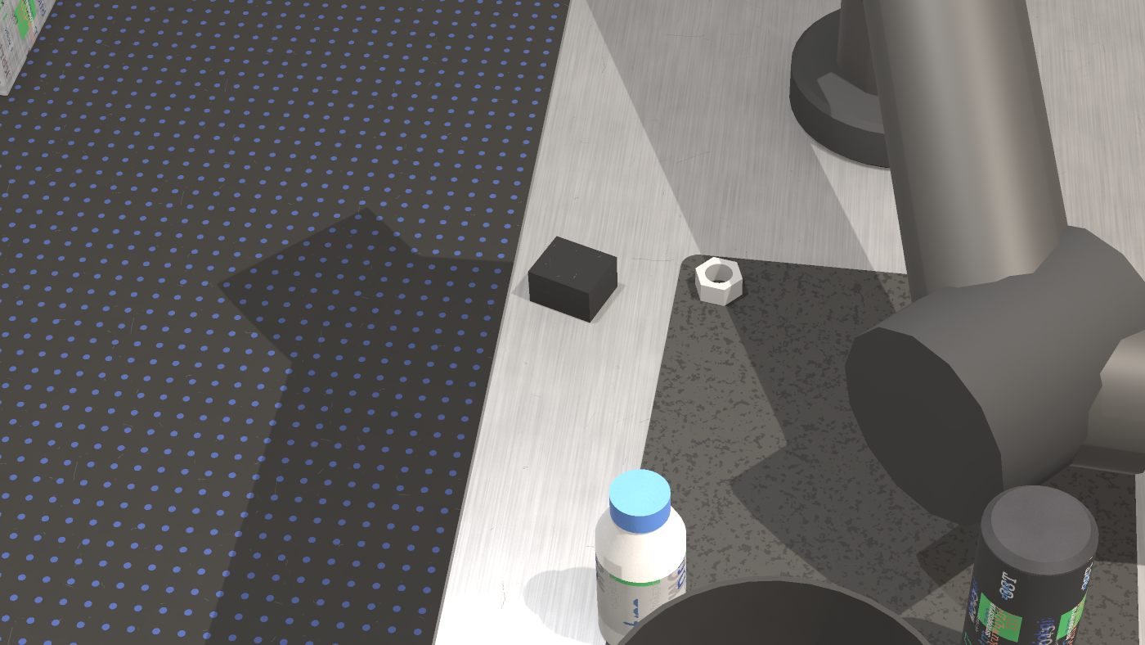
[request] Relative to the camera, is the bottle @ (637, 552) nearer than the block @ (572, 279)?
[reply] Yep.
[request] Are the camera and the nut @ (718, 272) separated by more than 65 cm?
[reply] Yep.
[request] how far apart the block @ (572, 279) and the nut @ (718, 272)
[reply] Approximately 9.3 cm.
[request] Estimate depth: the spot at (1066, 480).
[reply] Approximately 113.5 cm.
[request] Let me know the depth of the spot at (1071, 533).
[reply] Approximately 93.8 cm.
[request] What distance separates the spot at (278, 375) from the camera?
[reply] Approximately 227.6 cm.
